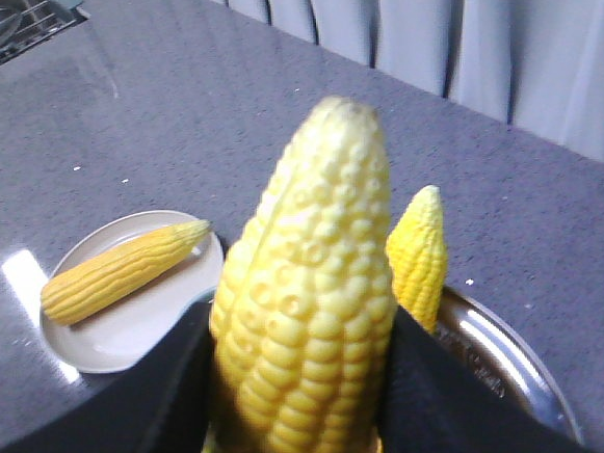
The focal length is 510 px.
Query: Can you tell how much farther the camera is from point 1,191 than from point 529,78? Report lengths in inches.
Result: 6.4
Query: distance camera point 364,364
Report lengths in inches.
Result: 3.9
Query: Camera-to-point 52,139 range? Report lengths in inches.
Result: 31.3
Query: Need the closer of point 428,196 and point 114,390 to the camera.
Result: point 114,390
Query: How far is point 373,137 from where the picture was taken? Report lengths in inches.
Result: 3.8
